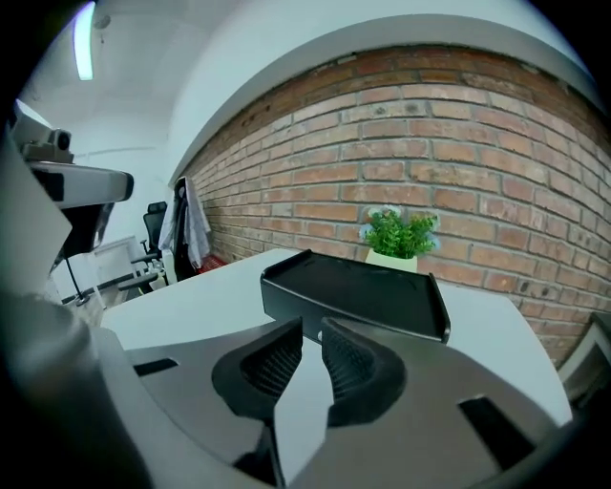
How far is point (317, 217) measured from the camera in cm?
47.7

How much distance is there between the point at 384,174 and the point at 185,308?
561 millimetres

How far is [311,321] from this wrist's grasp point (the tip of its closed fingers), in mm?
83

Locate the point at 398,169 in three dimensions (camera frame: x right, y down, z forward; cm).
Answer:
(23.6, -19.3, 30.5)

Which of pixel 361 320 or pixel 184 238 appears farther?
pixel 184 238

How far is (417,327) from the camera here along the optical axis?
0.11 m

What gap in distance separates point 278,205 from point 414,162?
1.587 feet

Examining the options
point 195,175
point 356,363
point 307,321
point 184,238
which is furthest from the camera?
point 195,175

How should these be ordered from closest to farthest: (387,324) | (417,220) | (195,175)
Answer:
(387,324) → (417,220) → (195,175)

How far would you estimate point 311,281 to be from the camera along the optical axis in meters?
0.21

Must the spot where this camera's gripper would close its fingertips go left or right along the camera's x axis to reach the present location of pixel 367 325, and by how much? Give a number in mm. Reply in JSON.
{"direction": "right", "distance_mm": 72}

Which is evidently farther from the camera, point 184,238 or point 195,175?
point 195,175

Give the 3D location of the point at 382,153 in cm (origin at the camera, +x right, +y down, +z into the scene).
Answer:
(20.2, -24.3, 31.7)

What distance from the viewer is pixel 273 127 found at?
498 mm

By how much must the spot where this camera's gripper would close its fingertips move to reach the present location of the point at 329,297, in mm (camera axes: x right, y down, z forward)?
(37, 12, 64)

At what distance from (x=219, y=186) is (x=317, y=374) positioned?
3.583ft

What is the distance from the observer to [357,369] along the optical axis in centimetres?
6.3

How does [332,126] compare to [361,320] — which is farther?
[332,126]

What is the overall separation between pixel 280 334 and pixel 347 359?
4.3cm

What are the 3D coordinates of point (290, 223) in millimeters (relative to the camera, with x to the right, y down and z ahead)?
(-59, -85, 551)

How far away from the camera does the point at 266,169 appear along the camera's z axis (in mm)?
565

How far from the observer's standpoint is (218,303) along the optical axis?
0.26m

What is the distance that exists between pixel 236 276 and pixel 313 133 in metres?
0.51

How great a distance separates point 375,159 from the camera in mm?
331

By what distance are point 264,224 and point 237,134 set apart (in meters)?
0.56

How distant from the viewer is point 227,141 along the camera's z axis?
2.335 ft

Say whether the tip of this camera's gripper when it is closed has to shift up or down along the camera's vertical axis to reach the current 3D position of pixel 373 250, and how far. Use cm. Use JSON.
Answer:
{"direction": "up", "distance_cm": 3.9}
